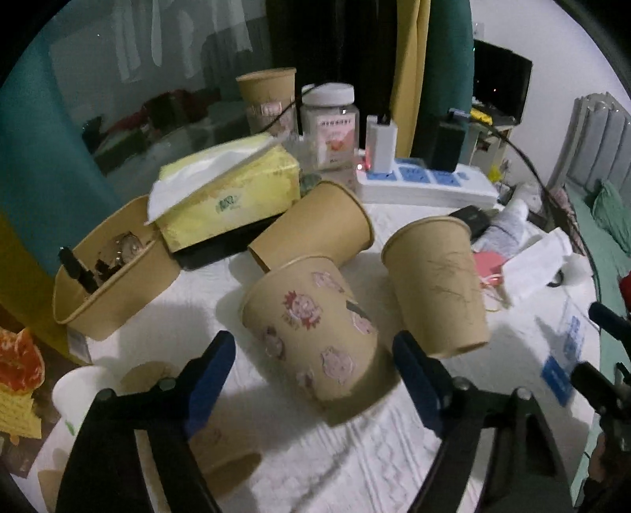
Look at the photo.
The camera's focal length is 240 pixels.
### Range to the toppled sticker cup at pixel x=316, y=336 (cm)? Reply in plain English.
Seen from the camera, the toppled sticker cup at pixel x=316, y=336 lies at a depth of 11.4 centimeters.

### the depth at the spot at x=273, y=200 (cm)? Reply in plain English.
Looking through the camera, the spot at x=273, y=200 is about 19.3 centimeters away.

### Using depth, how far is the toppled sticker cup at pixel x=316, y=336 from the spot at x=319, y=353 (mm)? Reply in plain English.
In the real scene, the toppled sticker cup at pixel x=316, y=336 and the spot at x=319, y=353 are separated by 9 millimeters, point to point.

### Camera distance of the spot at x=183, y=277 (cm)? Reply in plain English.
From where the picture was taken, the spot at x=183, y=277 is about 21.7 centimeters away.

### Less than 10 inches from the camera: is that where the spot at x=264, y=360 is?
yes

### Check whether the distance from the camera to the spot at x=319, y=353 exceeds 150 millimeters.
no

